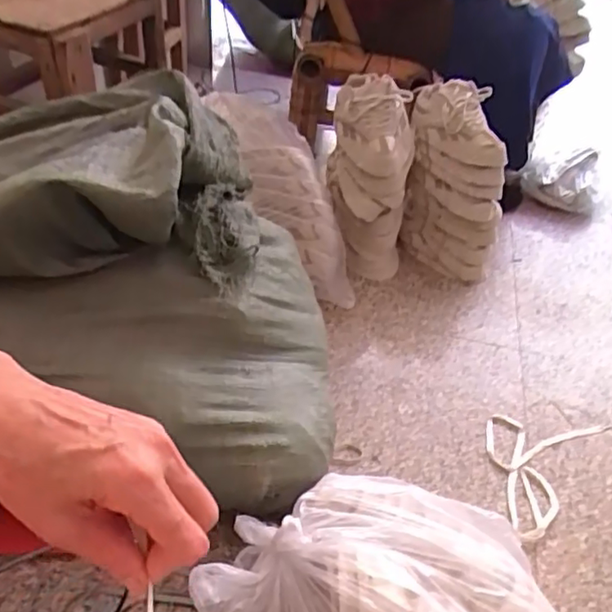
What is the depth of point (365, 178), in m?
1.19
